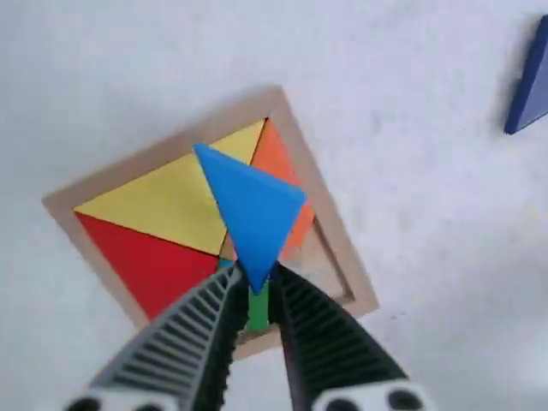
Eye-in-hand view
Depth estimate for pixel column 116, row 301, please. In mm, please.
Close to 203 millimetres.
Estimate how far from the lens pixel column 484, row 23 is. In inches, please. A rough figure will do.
The camera is 6 inches from pixel column 484, row 23.
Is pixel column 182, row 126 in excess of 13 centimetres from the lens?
Yes
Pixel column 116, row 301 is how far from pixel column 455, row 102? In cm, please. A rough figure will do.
~18 centimetres
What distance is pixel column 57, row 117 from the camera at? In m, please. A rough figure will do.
It's about 0.16 metres away.
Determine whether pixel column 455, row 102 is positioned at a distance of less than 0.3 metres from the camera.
Yes
